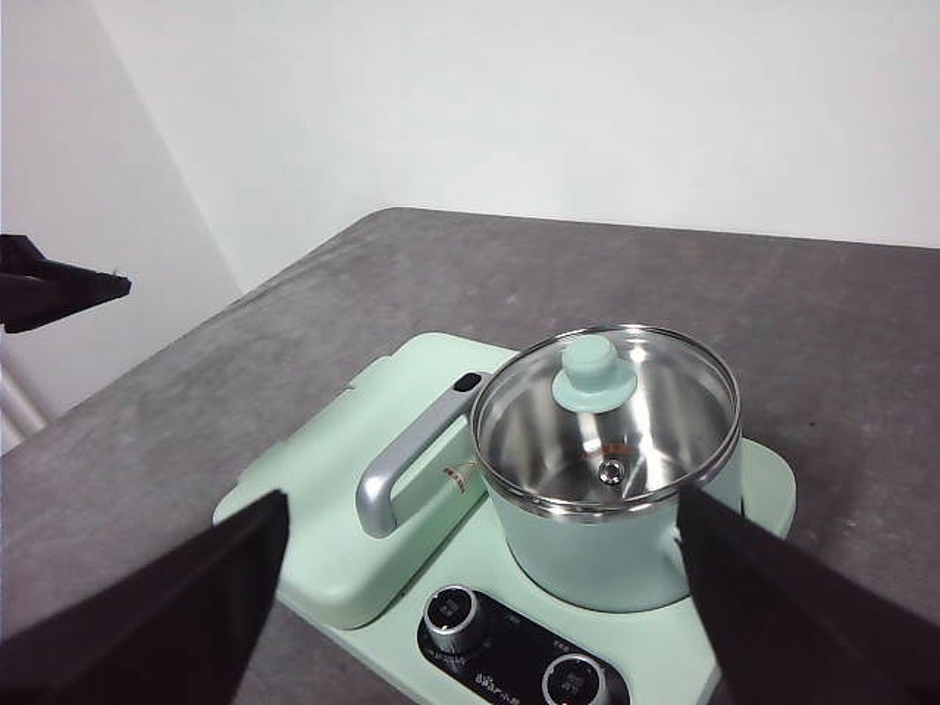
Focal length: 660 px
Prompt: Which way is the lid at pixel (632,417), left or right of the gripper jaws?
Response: right

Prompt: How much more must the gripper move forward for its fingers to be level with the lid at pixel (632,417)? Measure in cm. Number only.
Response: 26.5

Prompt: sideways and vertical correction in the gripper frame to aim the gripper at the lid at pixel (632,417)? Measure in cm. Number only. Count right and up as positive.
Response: 9.3, -11.7

